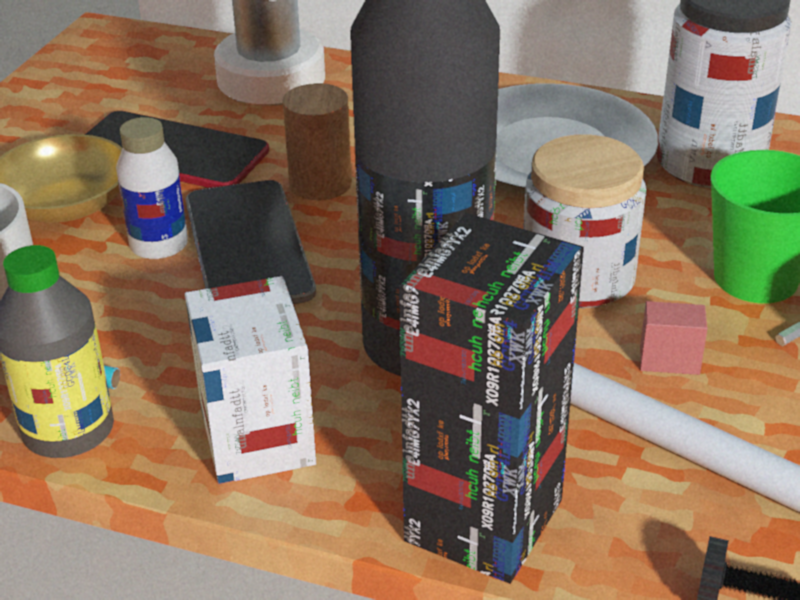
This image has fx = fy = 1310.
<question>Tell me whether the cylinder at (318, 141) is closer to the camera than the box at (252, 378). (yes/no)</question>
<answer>No.</answer>
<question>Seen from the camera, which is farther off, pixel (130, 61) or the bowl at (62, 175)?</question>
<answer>I think pixel (130, 61).</answer>
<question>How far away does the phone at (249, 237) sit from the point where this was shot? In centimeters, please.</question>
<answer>99.3 centimetres, roughly.</answer>
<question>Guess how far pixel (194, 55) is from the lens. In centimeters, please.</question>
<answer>Looks like 125.1 centimetres.</answer>
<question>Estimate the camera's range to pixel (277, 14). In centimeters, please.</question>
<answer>113.9 centimetres from the camera.</answer>
